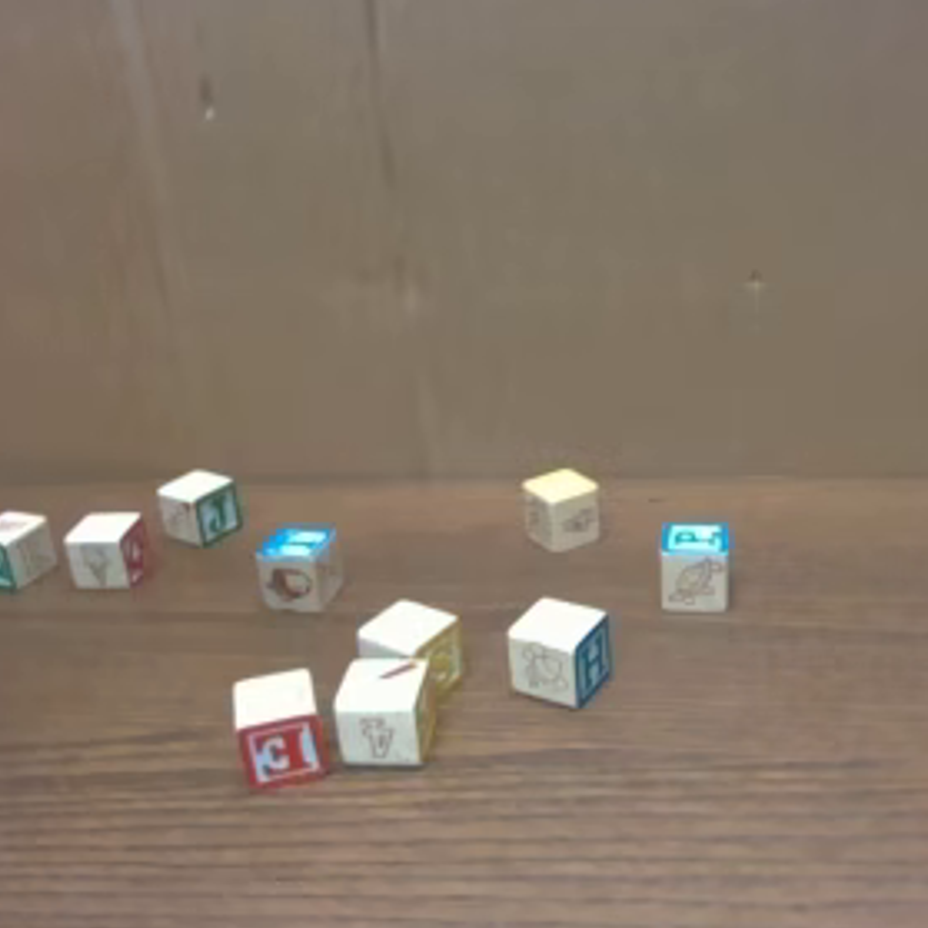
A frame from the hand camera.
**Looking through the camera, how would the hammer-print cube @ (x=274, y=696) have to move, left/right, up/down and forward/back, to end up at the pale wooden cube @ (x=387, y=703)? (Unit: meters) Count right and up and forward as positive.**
(0.043, -0.001, -0.006)

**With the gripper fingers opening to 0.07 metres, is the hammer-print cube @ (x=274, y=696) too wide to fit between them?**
nope

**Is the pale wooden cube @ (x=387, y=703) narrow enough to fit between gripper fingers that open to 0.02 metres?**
nope

